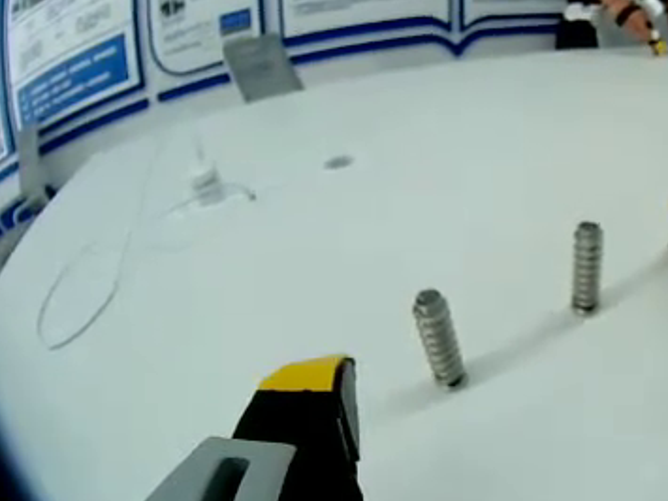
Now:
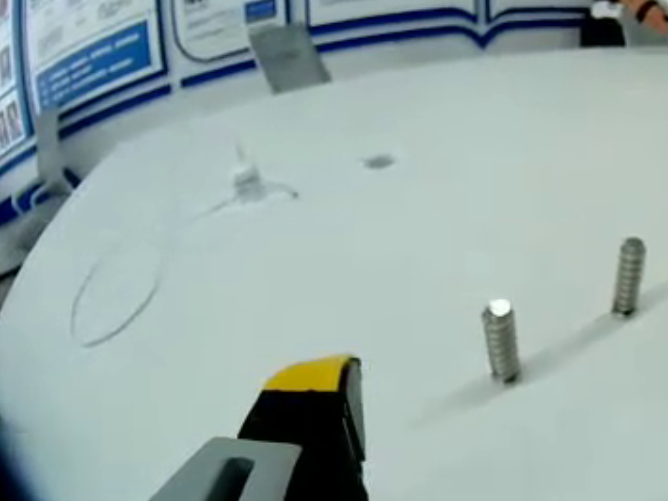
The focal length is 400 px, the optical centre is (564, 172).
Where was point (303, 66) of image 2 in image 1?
[277, 77]
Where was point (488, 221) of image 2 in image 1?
[444, 217]
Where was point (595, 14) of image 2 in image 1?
[568, 17]
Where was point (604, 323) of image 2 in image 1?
[563, 319]
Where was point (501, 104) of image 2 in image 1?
[468, 104]
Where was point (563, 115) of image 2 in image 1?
[530, 113]
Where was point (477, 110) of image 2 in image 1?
[442, 111]
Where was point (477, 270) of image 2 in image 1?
[428, 266]
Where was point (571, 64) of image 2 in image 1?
[541, 66]
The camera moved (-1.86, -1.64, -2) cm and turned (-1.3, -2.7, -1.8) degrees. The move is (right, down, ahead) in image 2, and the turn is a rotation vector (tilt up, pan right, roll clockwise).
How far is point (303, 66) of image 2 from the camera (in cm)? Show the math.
Match in image 1: (277, 77)
Lens distortion: too large to triangulate
Estimated depth ~ 125.5 cm
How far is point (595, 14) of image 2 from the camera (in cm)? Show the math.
Match in image 1: (568, 17)
Lens distortion: too large to triangulate
Estimated depth ~ 153.9 cm
